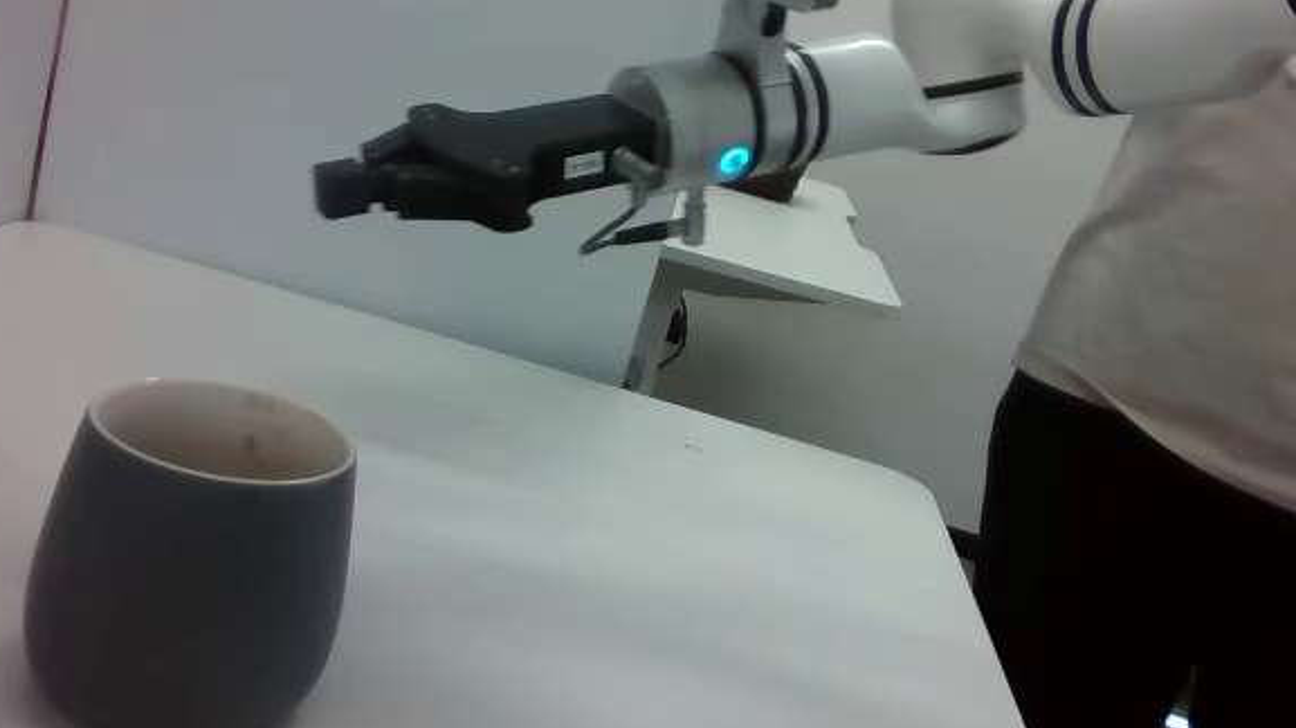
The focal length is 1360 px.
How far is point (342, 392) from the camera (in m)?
0.721
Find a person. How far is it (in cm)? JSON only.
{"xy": [1162, 331], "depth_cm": 84.8}
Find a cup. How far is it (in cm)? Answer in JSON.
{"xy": [192, 562], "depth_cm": 38.0}
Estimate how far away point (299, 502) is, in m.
0.391
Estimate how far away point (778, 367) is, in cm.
256.2
